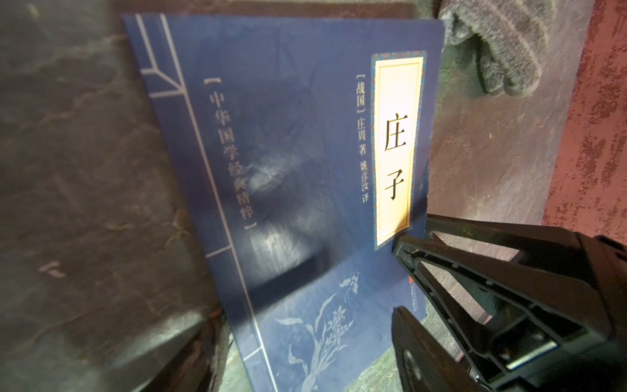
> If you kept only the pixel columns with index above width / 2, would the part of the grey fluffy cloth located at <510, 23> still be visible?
Yes.
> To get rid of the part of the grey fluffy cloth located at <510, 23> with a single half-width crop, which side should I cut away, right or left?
Right.
